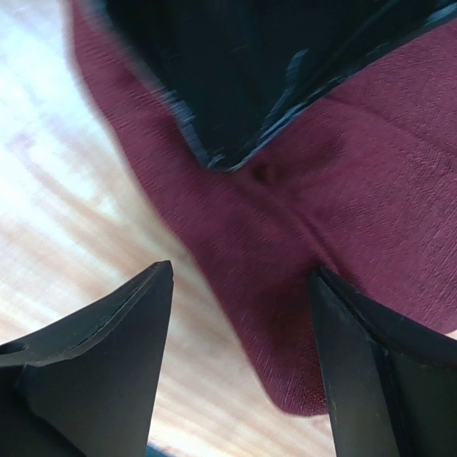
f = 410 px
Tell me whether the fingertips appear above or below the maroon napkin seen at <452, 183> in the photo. The fingertips appear below the maroon napkin seen at <452, 183> in the photo.
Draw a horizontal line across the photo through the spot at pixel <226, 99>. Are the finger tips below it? Yes.
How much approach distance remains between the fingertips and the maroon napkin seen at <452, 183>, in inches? Looks like 1.6 inches.
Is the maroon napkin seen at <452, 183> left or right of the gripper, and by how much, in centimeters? Roughly 8.8 centimeters right for the maroon napkin seen at <452, 183>.
